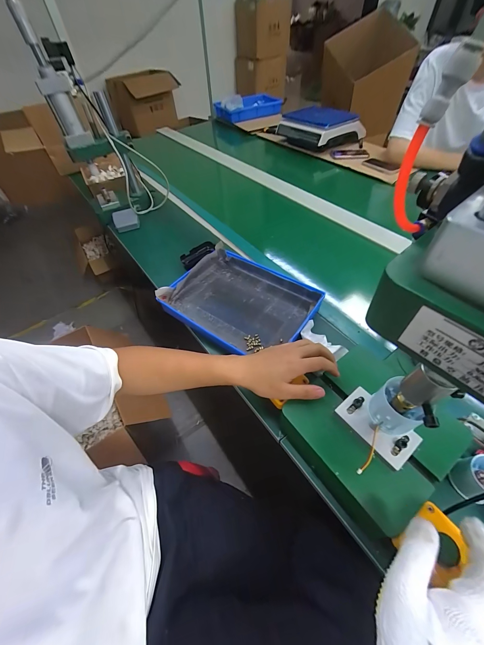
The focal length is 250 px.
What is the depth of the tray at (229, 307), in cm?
59.0
